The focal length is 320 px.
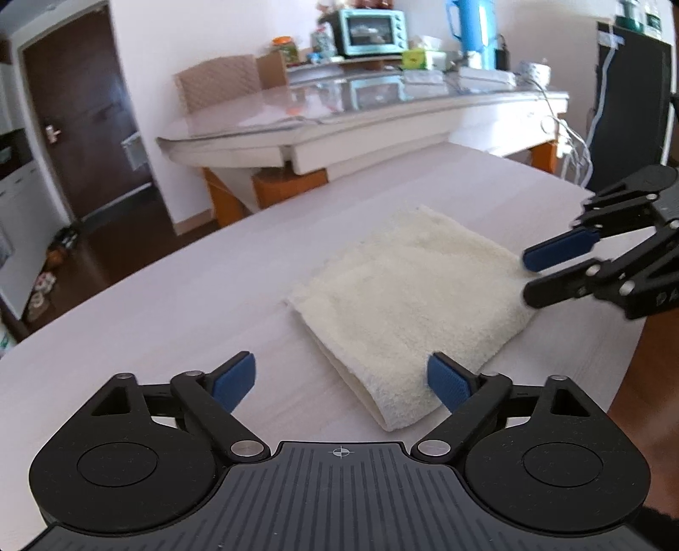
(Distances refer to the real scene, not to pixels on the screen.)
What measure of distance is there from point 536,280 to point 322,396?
0.147 m

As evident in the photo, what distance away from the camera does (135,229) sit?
2.003 meters

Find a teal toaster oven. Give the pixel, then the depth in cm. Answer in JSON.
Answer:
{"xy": [371, 30], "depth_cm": 139.2}

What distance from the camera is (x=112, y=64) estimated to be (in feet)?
6.282

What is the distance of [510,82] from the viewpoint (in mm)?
631

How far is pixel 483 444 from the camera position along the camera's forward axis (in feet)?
0.191

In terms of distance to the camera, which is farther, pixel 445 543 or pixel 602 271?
pixel 602 271

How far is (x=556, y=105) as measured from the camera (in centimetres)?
64.3

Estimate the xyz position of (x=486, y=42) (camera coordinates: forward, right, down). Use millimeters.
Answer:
(693, 450, -738)

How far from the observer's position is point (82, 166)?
2250 millimetres

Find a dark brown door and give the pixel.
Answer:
(80,123)

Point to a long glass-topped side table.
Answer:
(364, 106)

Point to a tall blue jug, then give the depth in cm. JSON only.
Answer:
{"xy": [471, 30], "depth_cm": 69.4}

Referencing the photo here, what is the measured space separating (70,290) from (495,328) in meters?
2.311

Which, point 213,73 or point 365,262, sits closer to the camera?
point 365,262

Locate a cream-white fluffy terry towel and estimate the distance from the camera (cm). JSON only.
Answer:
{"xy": [416, 296], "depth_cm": 20.9}

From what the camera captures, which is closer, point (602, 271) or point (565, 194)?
point (602, 271)

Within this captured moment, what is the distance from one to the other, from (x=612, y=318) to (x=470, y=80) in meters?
0.719

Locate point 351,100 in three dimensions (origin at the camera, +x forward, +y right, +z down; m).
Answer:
(0.435, 0.017, -0.280)

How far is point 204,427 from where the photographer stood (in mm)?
66

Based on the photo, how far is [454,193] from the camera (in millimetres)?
344

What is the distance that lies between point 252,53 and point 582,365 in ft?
6.246
